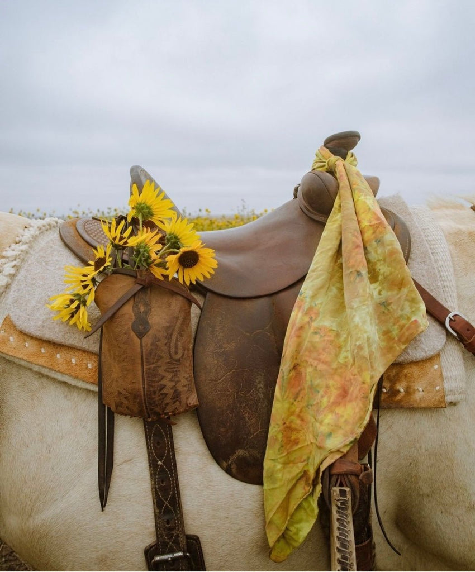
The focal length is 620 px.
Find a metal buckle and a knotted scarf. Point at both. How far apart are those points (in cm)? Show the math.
Metal buckle: at (171, 557), depth ≈ 116.3 cm
Knotted scarf: at (335, 353), depth ≈ 116.0 cm
Offset in the image plane ≈ 49.3 cm
Depth offset = 116.3 - 116.0 = 0.3 cm
Distance = √(offset in the image plane² + depth offset²) = √(49.3² + 0.3²) = 49.3 cm
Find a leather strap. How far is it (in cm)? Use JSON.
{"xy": [104, 441], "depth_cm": 116.0}
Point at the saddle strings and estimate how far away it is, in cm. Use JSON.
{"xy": [375, 465], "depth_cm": 122.7}
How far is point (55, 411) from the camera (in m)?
1.19
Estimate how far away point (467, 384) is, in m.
1.25
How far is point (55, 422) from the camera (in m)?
1.19
